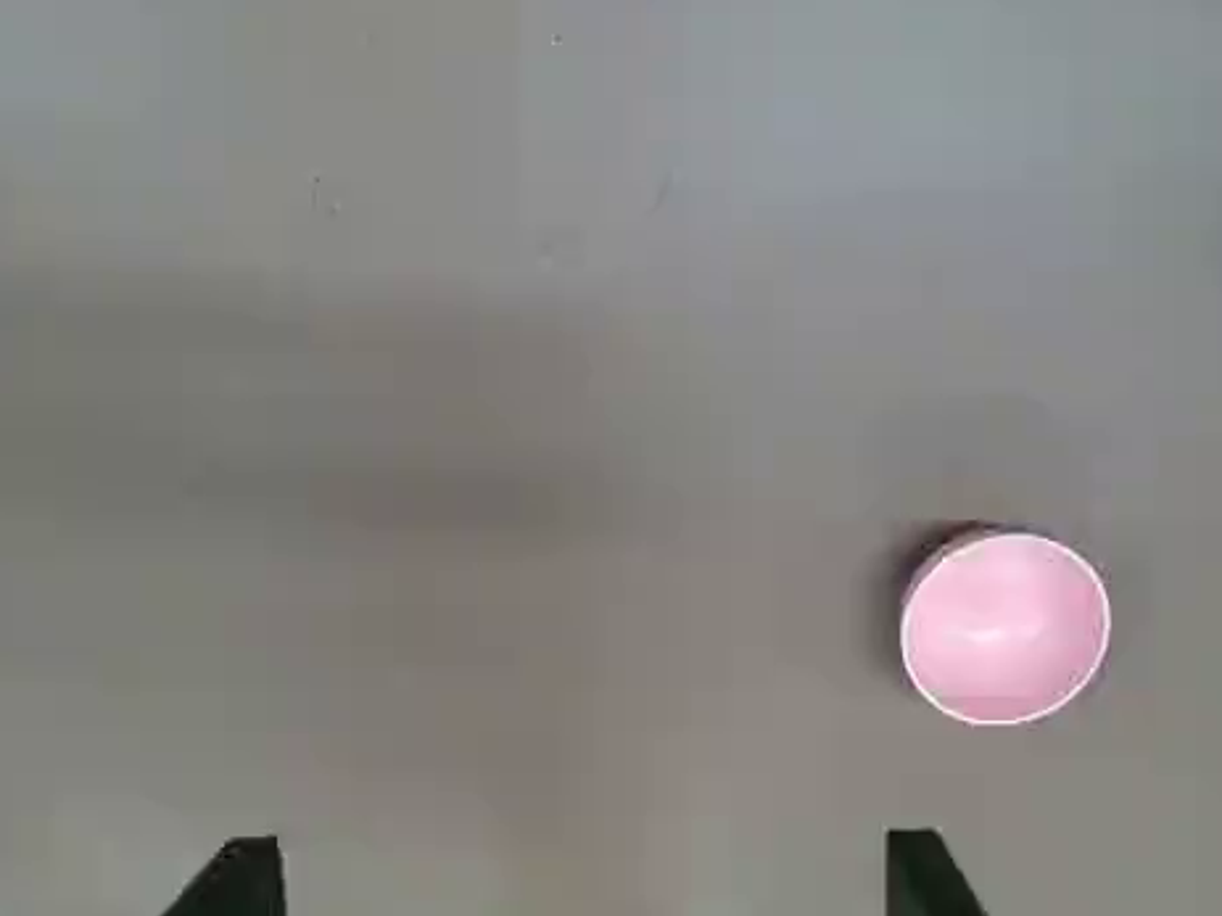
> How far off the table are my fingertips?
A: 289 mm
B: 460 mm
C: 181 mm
B: 460 mm
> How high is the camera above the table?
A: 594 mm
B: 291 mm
A: 594 mm
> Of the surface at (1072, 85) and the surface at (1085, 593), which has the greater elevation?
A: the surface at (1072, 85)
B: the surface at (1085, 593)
B: the surface at (1085, 593)
